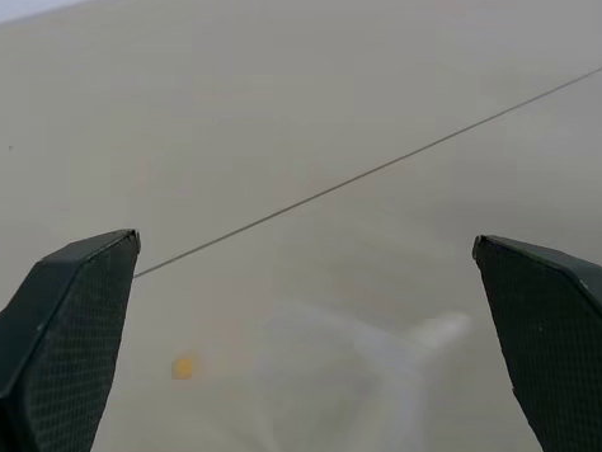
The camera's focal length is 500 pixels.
**Question:** Say the depth of point (73, 343).
1: 1.9 centimetres 2: 1.0 centimetres 3: 3.6 centimetres 4: 6.6 centimetres
**Answer:** 4: 6.6 centimetres

**Question:** depth of point (494, 316)
1: 6.1 centimetres 2: 9.6 centimetres
**Answer:** 2: 9.6 centimetres

**Question:** Farther one, point (233, 249) or point (551, 310)?
1: point (551, 310) 2: point (233, 249)
**Answer:** 2: point (233, 249)

**Question:** Tell me if point (71, 252) is nearer to the camera than 10 centimetres.
1: No 2: Yes
**Answer:** 2: Yes

**Question:** Point (229, 230) or point (584, 349): which one is nearer the camera?
1: point (229, 230) 2: point (584, 349)
**Answer:** 2: point (584, 349)

